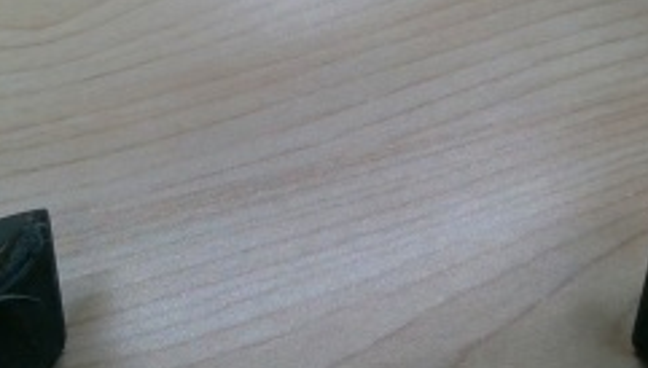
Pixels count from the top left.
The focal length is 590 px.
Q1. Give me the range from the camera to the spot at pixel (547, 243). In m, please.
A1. 0.108 metres

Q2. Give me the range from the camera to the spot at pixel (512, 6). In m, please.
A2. 0.133 metres

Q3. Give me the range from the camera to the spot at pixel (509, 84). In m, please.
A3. 0.123 metres

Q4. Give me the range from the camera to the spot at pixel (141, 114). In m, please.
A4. 0.115 metres

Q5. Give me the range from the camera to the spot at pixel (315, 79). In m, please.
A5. 0.121 metres

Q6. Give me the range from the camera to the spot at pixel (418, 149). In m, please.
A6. 0.115 metres

